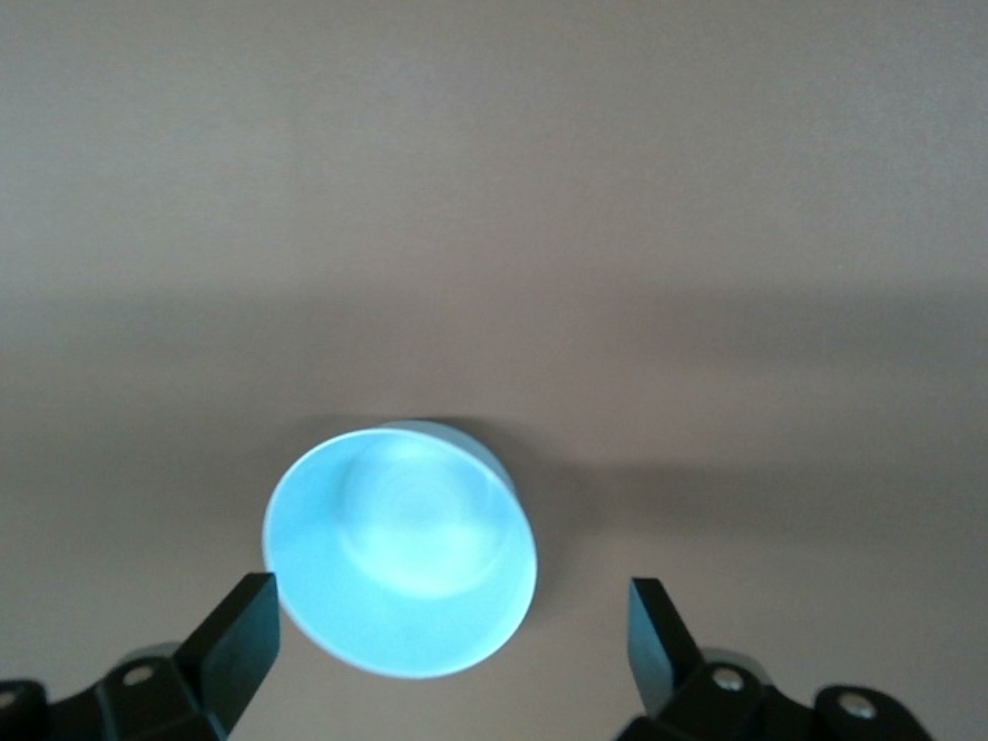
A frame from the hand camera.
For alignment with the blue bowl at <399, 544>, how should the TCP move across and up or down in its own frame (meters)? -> 0.038 meters to the left, then 0.043 meters down
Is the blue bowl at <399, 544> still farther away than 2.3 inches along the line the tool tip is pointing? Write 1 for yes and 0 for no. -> 1
